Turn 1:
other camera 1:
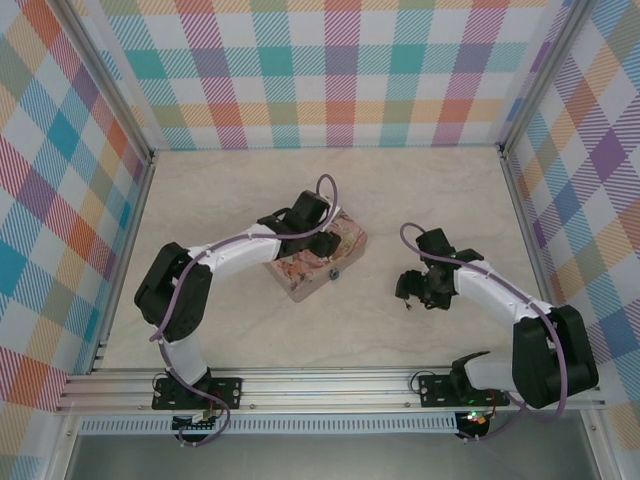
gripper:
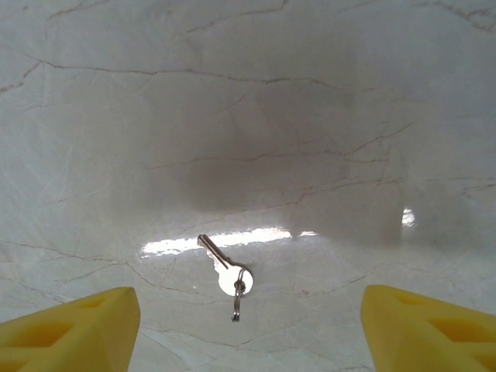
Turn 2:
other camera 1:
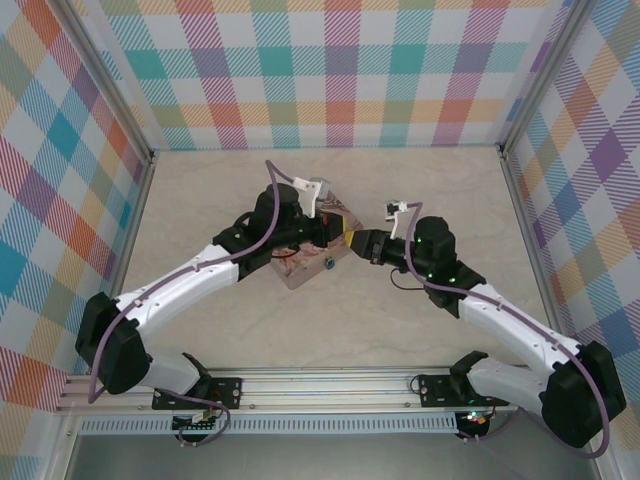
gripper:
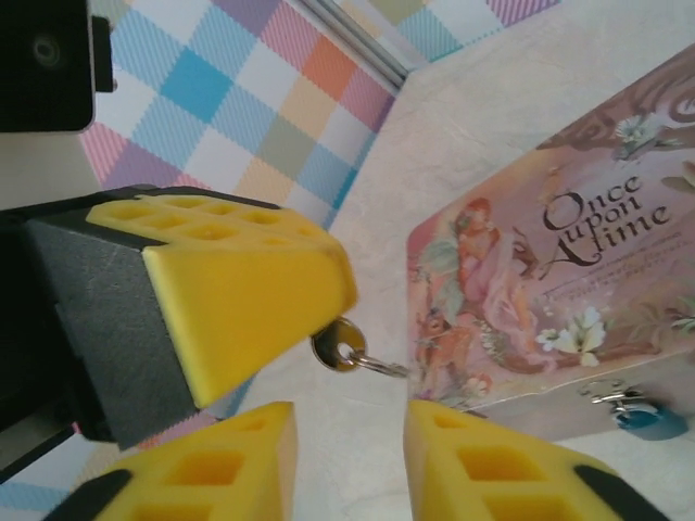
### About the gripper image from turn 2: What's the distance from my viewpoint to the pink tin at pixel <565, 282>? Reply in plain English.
I'd say 24.4 centimeters.

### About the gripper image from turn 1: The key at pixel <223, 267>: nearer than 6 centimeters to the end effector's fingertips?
Yes

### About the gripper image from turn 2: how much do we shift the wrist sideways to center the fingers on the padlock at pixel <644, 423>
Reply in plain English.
15.6 centimeters to the right, more or less.

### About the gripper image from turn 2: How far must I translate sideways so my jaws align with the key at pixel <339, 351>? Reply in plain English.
About 0.2 centimeters to the left, I think.

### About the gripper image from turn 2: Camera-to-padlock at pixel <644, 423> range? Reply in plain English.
It's about 22.1 centimeters away.

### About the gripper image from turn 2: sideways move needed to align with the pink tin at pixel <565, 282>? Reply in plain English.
Should be 12.6 centimeters to the right.

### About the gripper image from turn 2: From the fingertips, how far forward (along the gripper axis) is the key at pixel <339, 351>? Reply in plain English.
About 1.5 centimeters, forward only.

